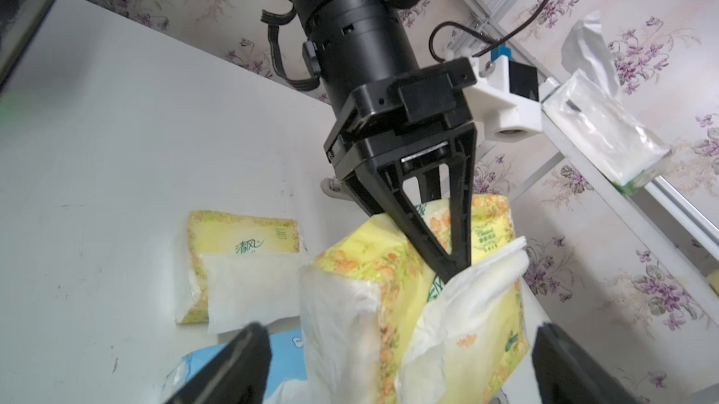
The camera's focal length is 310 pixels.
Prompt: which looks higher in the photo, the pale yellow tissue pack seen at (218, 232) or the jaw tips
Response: the pale yellow tissue pack seen at (218, 232)

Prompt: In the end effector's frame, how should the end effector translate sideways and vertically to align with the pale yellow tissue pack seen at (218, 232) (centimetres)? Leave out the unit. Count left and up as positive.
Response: 19.1, -12.1

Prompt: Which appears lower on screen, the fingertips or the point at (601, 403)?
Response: the point at (601, 403)

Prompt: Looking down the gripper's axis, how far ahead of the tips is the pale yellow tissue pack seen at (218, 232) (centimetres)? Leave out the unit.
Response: 20.0

